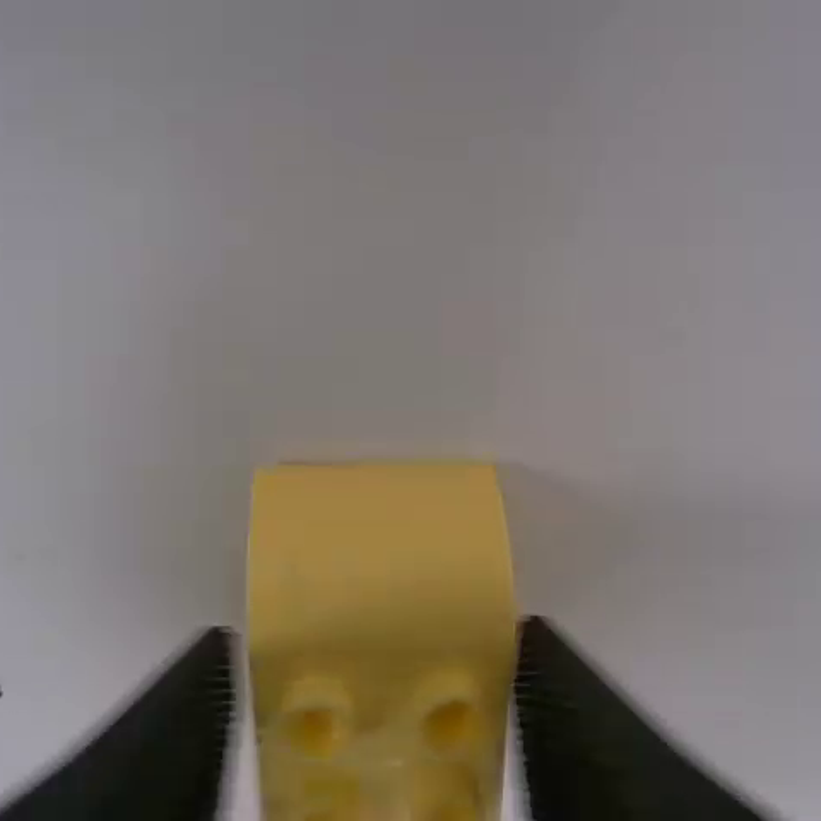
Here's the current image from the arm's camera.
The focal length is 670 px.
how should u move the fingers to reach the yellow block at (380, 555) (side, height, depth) Right by 0.0 centimetres / up by 2.4 centimetres / back by 0.7 centimetres
